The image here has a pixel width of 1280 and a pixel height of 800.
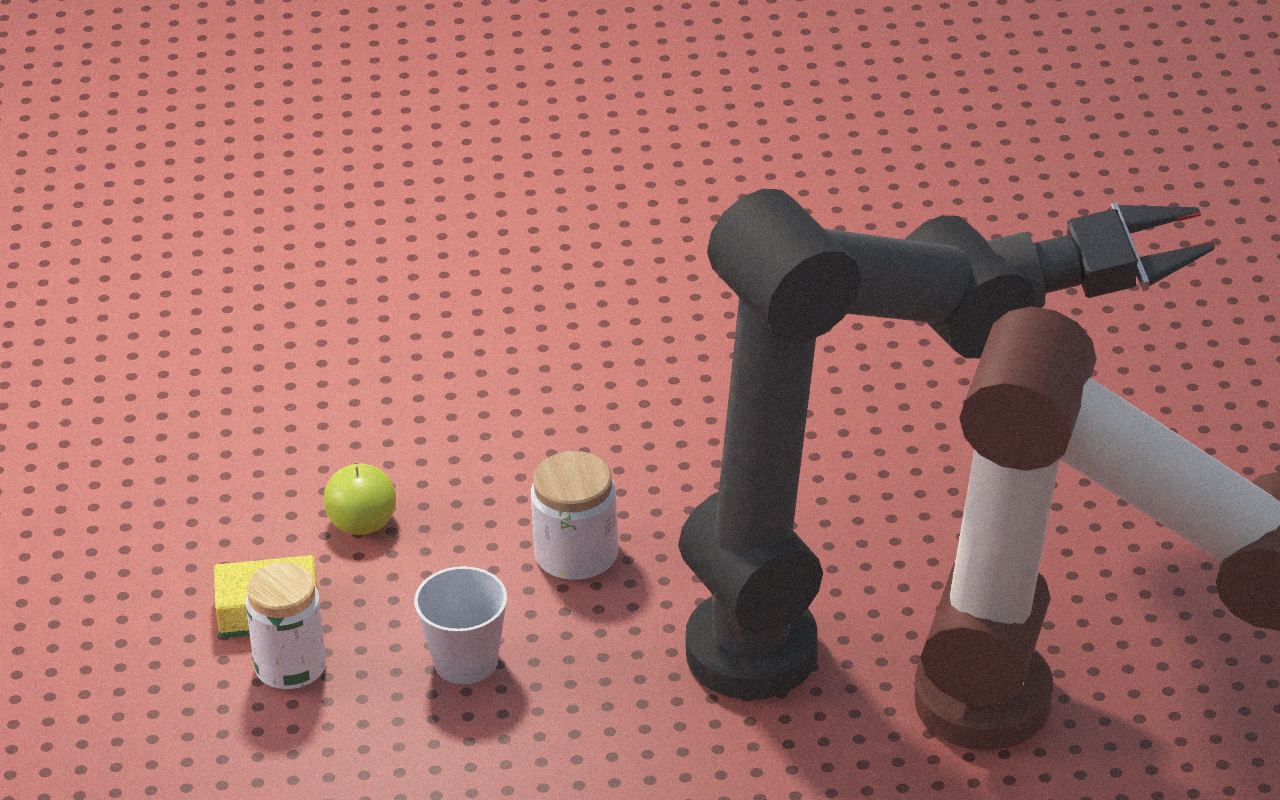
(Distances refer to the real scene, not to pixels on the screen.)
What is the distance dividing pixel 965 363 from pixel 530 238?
0.501 meters

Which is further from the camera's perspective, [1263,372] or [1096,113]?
[1096,113]

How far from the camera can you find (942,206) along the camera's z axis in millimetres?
4240

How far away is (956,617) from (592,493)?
39.8 centimetres

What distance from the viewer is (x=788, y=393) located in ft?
11.456

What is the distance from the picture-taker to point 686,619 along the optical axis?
377.5 cm

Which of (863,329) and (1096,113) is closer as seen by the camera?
(863,329)

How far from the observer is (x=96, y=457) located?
397.6 cm

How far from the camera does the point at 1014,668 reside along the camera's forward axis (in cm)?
356.3

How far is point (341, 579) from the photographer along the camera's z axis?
150.83 inches

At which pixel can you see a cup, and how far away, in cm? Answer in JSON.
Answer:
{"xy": [462, 622], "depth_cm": 374.9}

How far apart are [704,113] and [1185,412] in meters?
0.705

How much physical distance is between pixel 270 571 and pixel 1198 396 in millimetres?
975

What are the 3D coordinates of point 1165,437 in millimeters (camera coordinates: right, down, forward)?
(457, 33, 3439)

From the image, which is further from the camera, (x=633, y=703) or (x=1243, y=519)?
(x=633, y=703)

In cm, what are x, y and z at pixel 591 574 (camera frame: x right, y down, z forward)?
(-4.7, 16.8, 381.2)

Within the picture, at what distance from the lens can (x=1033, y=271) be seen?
3662mm

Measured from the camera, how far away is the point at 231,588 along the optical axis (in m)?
3.767
